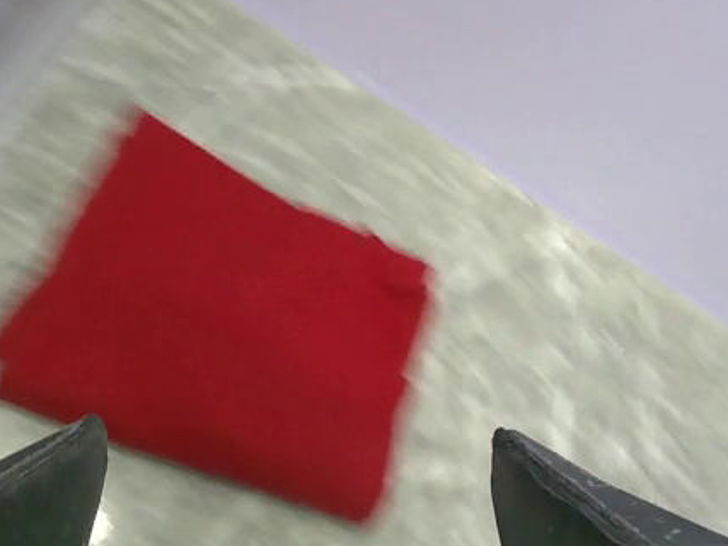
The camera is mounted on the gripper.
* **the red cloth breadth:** 23.6 centimeters
